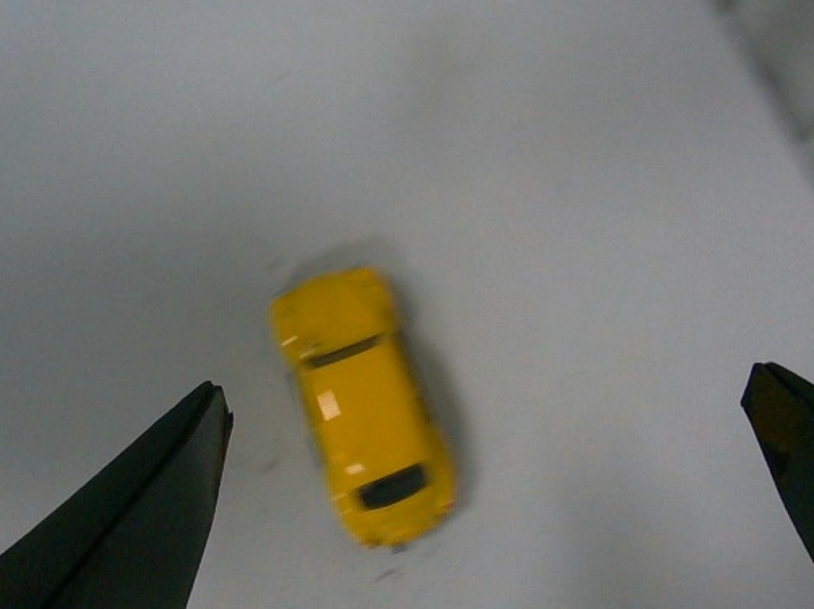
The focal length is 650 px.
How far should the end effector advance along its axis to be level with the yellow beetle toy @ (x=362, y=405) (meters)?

About 0.104 meters

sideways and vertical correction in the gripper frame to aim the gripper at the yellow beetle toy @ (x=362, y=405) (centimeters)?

2.5 centimeters left, 10.6 centimeters down

